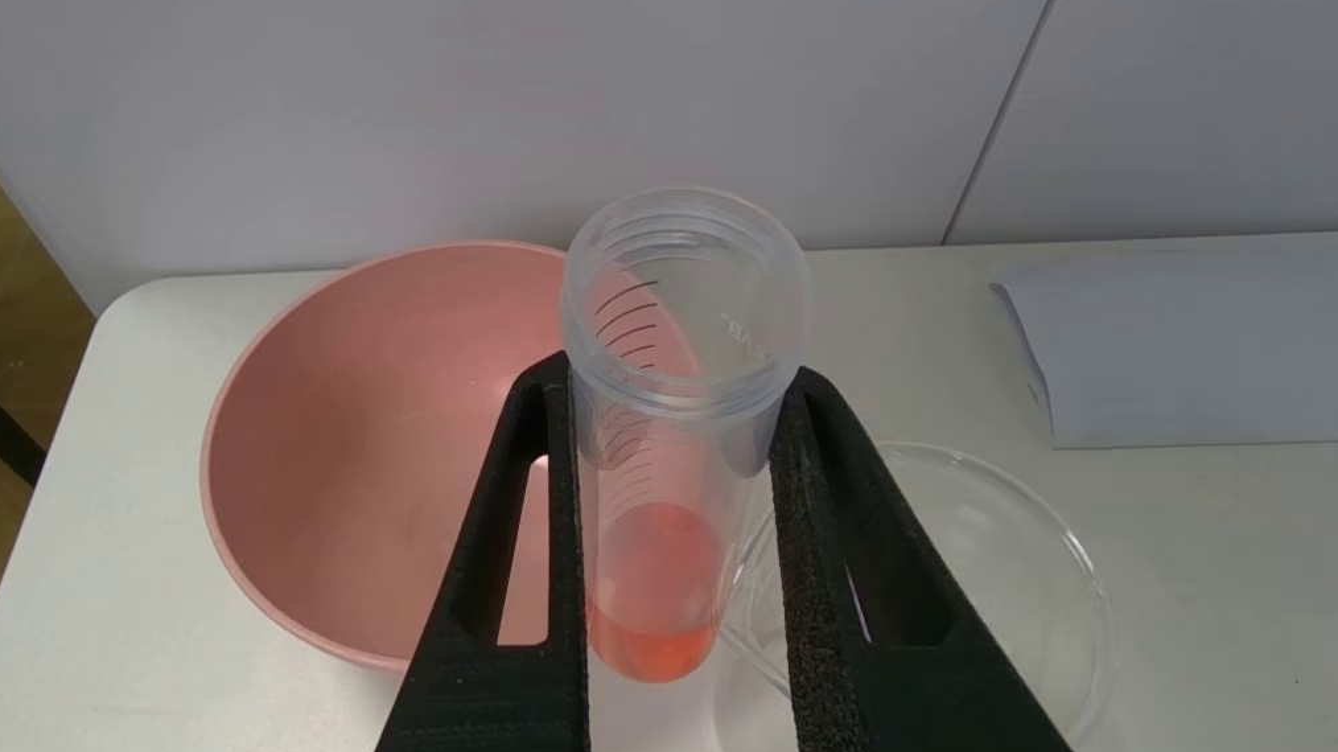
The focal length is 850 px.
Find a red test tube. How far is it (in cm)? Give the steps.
Location: (672, 472)
Edge pixels: (576, 427), (769, 444)
Apparent size = √((769 - 576)² + (444 - 427)²) = 194 px
Physical size ≈ 2.7 cm
Distance from the camera = focal length × physical size / apparent size = 850 × 2.7 / 194 = 11.8 cm
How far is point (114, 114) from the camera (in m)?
0.32
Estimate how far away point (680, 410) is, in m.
0.10
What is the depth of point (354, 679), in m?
0.29
